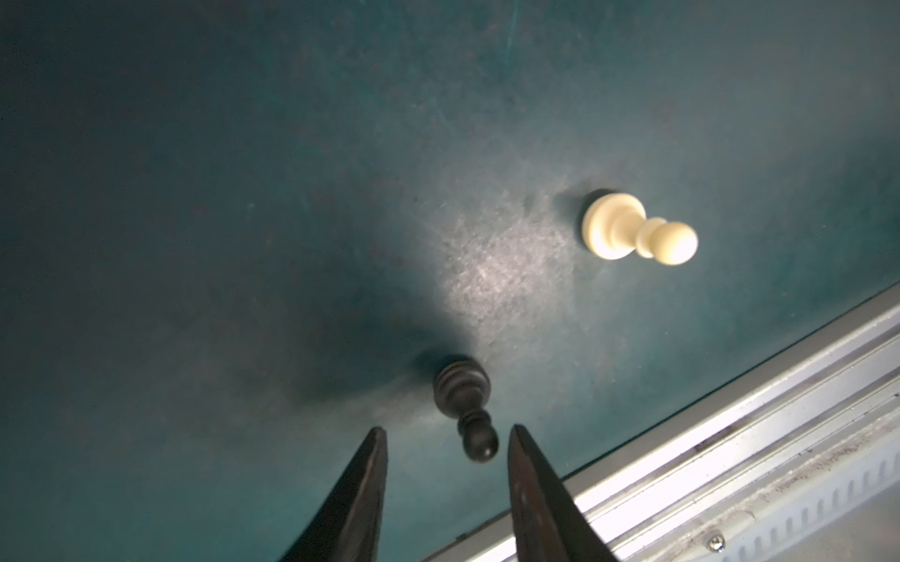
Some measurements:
Measured sideways from the fingers, the position of the toppled cream-white pawn is 0.054 m right.
The picture puts the toppled cream-white pawn at a depth of 0.100 m.
